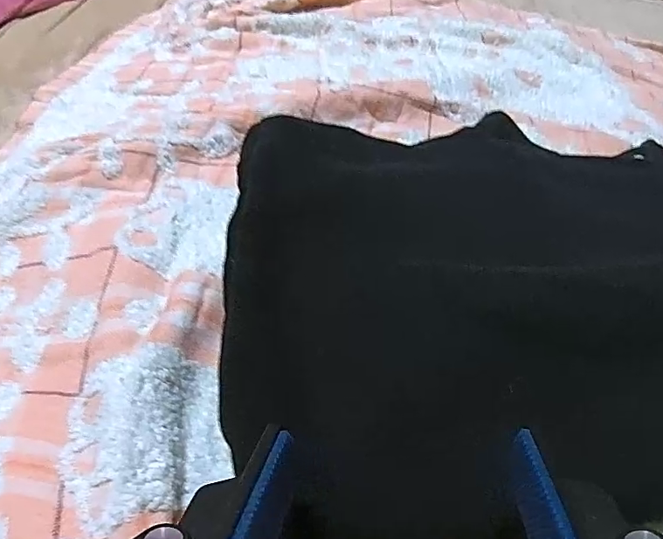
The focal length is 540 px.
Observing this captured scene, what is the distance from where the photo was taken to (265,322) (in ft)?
0.654

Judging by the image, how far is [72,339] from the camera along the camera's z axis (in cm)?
21.7

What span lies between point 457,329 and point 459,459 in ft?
0.168

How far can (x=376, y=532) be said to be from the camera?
148mm

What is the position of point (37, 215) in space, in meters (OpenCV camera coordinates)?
(-0.165, -0.032, 0.268)

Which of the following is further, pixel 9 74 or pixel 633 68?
pixel 633 68

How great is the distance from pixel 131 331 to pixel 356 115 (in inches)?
7.95

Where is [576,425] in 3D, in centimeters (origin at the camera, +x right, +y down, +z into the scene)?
(8.6, 5.5, 17.1)

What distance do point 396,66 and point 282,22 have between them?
0.121 m

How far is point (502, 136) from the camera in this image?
0.309 metres

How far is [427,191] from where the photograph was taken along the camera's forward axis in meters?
0.260

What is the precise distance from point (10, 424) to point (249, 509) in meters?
0.154

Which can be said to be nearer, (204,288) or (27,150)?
(204,288)

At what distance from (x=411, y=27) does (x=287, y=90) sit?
186 millimetres

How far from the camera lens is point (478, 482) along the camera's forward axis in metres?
0.157

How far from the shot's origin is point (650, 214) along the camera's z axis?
11.00 inches

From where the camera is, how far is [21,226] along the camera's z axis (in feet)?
0.865

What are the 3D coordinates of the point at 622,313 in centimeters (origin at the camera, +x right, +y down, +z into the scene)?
(12.3, 1.7, 20.5)

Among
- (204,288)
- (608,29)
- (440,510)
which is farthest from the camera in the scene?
(608,29)

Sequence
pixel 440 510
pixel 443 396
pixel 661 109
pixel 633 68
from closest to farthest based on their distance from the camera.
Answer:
pixel 440 510 < pixel 443 396 < pixel 661 109 < pixel 633 68

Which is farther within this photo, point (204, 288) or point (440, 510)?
point (204, 288)

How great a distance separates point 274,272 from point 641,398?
0.507 feet

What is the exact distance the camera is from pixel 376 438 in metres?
0.166
